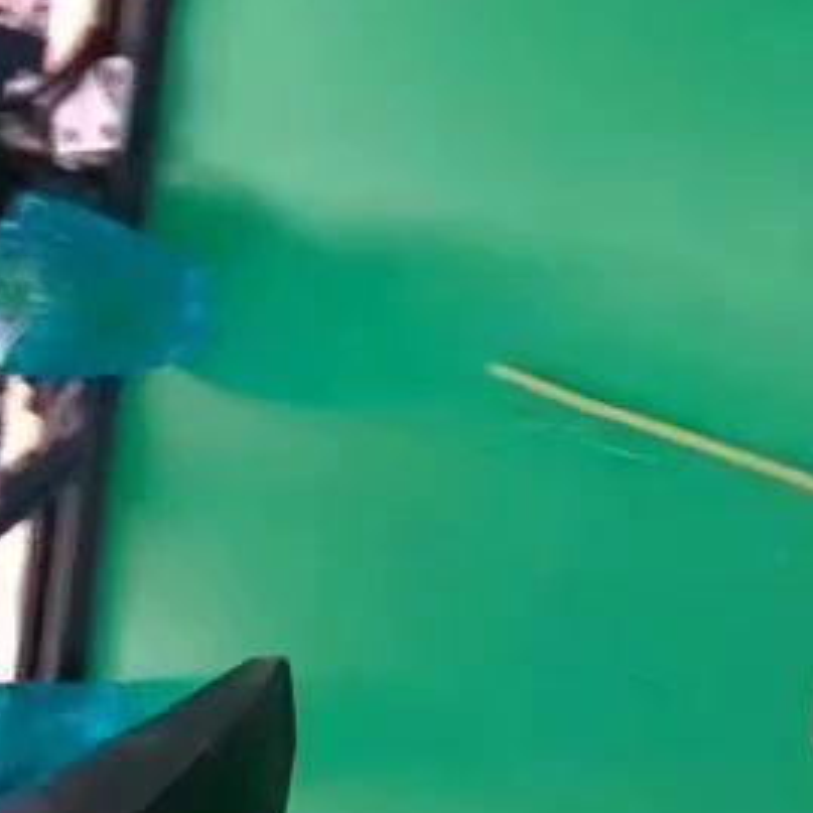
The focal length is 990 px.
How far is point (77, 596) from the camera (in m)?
0.60
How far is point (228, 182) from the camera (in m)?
0.51
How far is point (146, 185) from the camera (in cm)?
57.2
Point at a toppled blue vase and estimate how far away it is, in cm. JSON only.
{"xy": [83, 303], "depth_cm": 46.2}
